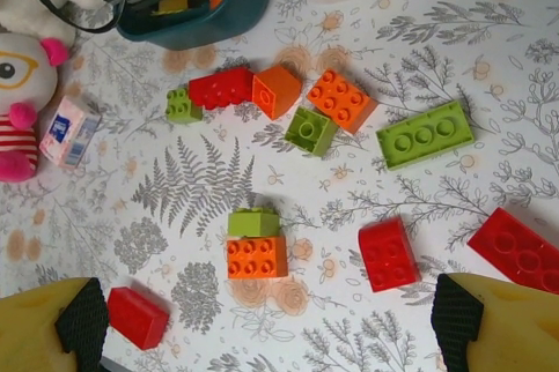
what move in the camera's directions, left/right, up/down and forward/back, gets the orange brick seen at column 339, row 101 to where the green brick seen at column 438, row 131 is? Right by 2.6 inches, down by 0.9 inches and back by 1.4 inches.
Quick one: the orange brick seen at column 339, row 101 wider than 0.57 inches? Yep.
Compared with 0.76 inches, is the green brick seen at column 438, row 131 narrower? Nope.
